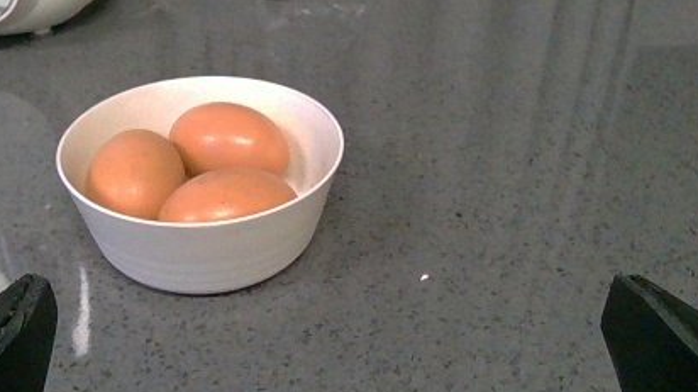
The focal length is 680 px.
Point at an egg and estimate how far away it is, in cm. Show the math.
Location: (217, 134)
Endpoints: (170, 139), (285, 139)
Size in the image = 285 - 170 = 115 px
Physical size ≈ 5.2 cm
Distance from the camera = focal length × physical size / size in the image = 680 × 5.2 / 115 = 30.7 cm
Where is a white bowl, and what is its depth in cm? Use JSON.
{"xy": [210, 257], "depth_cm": 24.3}
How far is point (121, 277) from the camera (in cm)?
27.8
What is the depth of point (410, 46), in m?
0.486
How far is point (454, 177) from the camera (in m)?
0.339
